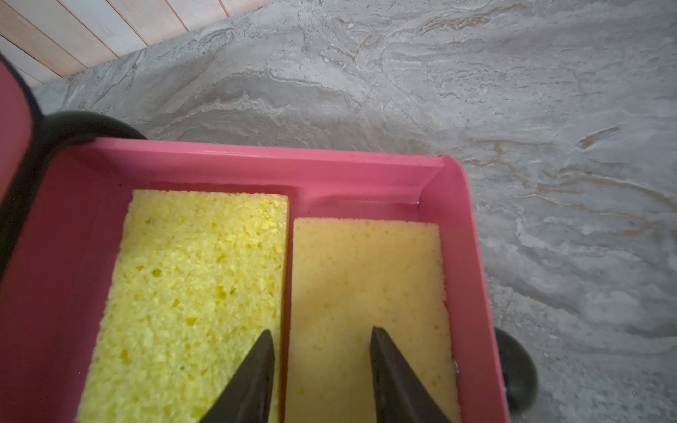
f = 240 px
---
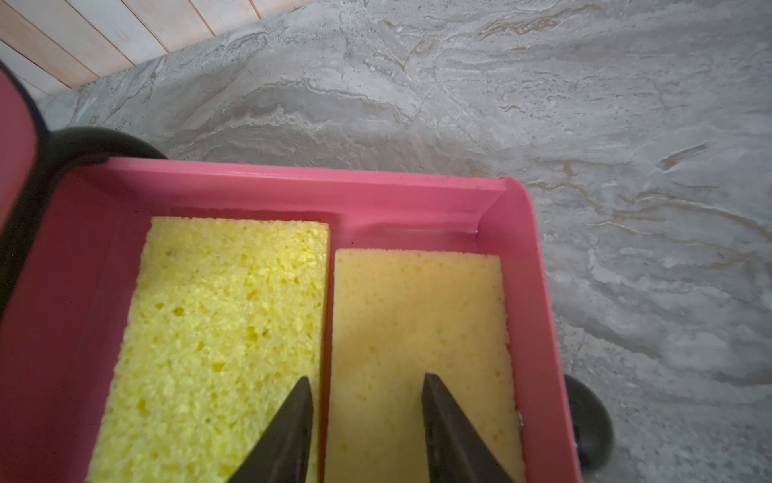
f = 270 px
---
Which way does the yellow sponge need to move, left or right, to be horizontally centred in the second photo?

Right

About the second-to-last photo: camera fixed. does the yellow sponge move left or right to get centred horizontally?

Right

